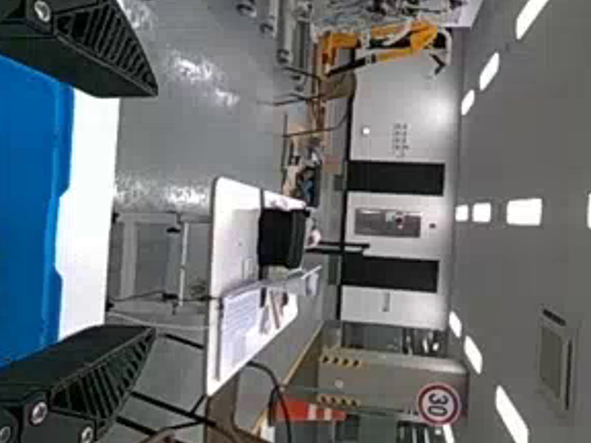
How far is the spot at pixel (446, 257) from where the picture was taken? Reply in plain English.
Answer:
About 8.38 m from the camera.
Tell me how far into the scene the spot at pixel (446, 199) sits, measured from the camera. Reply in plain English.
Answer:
8.32 m.
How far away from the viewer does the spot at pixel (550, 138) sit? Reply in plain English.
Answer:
About 4.07 m.
